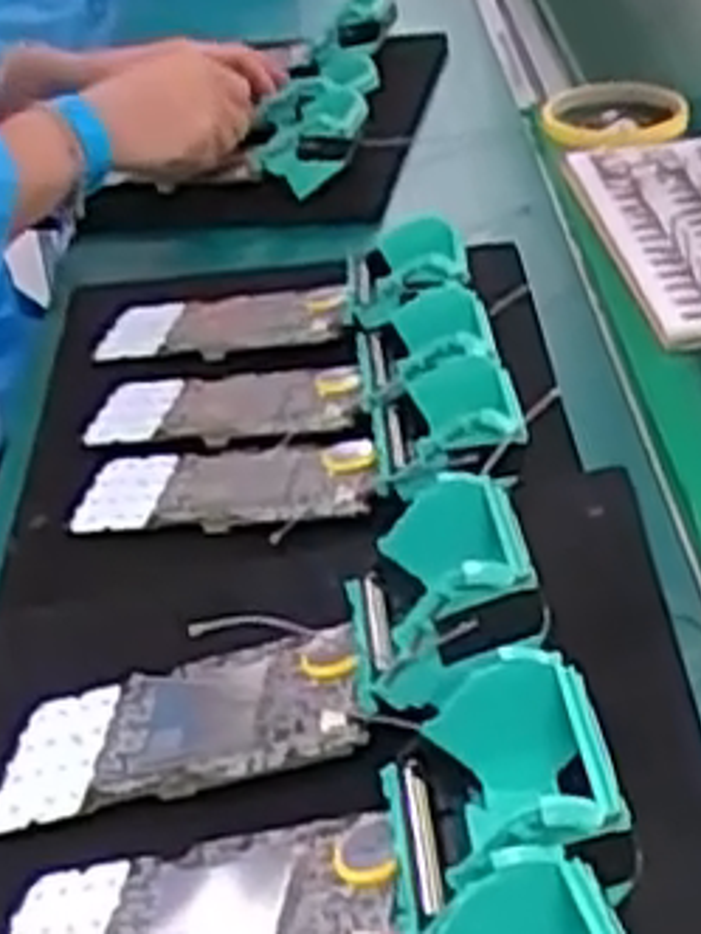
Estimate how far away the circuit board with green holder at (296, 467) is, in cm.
67.5
